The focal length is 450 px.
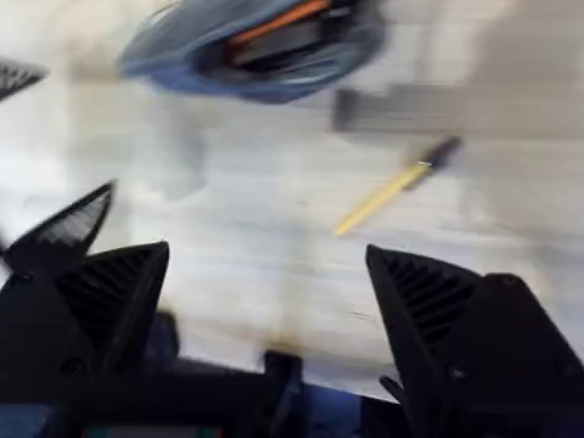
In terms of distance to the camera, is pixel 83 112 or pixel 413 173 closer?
pixel 413 173

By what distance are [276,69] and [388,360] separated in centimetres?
34.7

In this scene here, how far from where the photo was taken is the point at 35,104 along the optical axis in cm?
50.7

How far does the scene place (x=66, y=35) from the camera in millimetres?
458

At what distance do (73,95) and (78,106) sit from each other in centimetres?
1.3

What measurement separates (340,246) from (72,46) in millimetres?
357

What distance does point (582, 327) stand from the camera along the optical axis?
1.427 ft

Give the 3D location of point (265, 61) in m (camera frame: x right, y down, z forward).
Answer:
(-0.021, -0.124, 0.348)

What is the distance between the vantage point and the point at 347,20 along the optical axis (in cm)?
34.5

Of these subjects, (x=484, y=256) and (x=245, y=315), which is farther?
(x=245, y=315)

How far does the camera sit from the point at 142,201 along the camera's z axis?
0.52m

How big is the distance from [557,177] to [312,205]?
0.21 metres

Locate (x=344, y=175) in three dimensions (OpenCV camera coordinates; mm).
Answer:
(51, -42, 435)

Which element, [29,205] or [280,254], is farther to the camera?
[29,205]

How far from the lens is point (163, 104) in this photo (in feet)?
1.50

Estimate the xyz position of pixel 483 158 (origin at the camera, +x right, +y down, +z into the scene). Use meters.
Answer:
(0.163, -0.052, 0.392)

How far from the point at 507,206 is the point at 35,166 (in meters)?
0.54

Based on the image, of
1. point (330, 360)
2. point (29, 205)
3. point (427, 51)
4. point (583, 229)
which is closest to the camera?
point (427, 51)

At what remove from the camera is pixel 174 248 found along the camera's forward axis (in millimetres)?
537

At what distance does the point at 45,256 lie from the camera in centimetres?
33.7

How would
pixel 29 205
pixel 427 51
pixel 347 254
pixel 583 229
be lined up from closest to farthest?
pixel 427 51, pixel 583 229, pixel 347 254, pixel 29 205

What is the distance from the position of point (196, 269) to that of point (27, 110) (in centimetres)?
28.1

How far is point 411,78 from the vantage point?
380 millimetres
